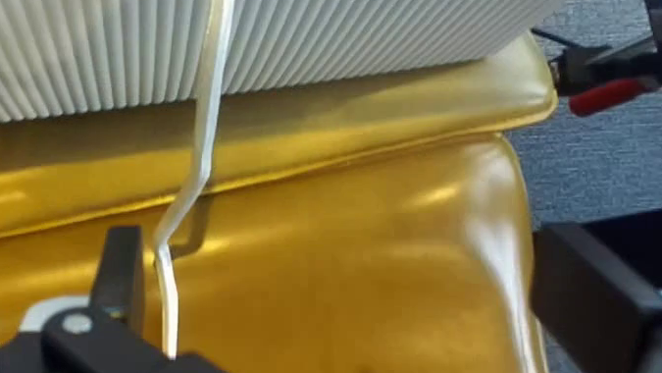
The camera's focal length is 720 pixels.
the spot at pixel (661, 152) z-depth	138.2 centimetres
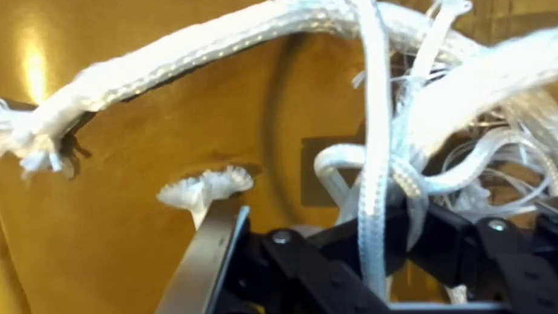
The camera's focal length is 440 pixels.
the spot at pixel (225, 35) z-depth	16.6 centimetres
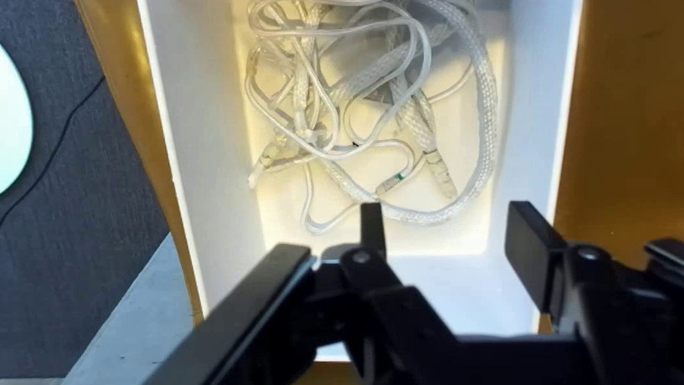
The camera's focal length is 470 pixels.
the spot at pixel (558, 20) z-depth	32.2 centimetres
